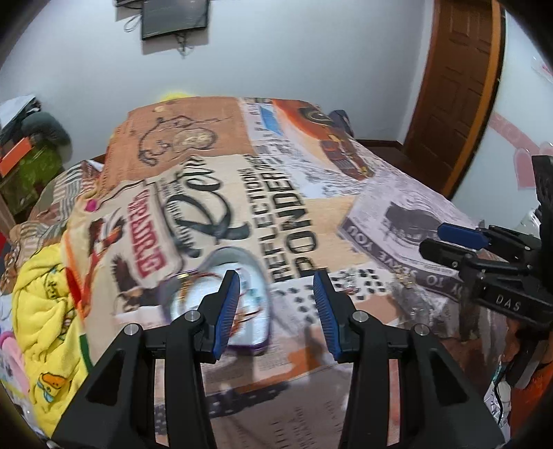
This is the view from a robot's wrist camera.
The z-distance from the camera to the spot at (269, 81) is 4 feet.
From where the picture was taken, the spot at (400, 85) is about 5 feet away.
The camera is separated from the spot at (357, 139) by 6 feet.
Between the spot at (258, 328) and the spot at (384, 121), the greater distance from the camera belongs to the spot at (384, 121).
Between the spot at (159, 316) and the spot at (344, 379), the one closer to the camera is the spot at (344, 379).
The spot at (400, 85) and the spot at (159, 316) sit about 7 feet from each other.
